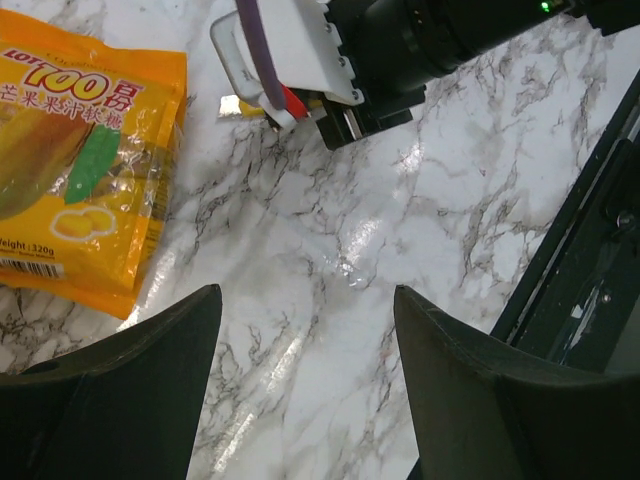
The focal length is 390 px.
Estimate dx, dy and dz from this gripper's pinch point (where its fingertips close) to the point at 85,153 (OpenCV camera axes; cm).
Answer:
(-14.5, -7.7, 9.8)

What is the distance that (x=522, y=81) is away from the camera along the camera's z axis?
0.446 metres

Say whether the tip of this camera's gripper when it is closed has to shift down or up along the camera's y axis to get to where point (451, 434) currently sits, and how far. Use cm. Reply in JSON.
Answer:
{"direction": "down", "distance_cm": 2.3}

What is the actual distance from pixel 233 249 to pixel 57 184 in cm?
14.0

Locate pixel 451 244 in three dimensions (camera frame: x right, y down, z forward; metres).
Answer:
(0.135, 0.000, 0.409)

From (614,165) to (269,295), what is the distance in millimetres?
455

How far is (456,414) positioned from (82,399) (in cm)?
7.2

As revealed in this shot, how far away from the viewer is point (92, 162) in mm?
248

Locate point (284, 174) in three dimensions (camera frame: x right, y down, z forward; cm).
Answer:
(-3.5, -6.4, 35.9)

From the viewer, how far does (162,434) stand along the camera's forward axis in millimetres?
97

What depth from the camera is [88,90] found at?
0.251 metres

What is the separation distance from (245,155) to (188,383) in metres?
0.265

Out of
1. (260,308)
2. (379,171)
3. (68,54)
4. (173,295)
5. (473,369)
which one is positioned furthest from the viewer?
(379,171)

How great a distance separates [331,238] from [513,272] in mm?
216

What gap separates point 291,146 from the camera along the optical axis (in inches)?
14.27

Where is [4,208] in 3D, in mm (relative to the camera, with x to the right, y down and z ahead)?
(-192, -22, 234)

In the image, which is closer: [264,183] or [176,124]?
[176,124]

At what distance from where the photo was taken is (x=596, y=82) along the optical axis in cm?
48.1

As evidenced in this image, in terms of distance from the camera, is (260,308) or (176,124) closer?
(176,124)

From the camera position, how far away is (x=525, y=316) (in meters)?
0.438

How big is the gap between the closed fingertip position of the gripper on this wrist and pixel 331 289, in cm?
22.1

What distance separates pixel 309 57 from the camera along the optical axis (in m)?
0.185

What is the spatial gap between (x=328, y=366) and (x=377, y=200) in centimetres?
16.6

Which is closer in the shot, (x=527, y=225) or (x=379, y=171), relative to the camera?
(x=379, y=171)

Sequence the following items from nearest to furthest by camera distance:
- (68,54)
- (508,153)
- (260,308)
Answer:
(68,54) < (260,308) < (508,153)

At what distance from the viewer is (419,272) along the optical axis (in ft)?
1.303

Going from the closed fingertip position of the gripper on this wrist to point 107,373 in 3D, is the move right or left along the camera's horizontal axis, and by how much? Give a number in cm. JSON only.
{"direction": "left", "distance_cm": 3.4}
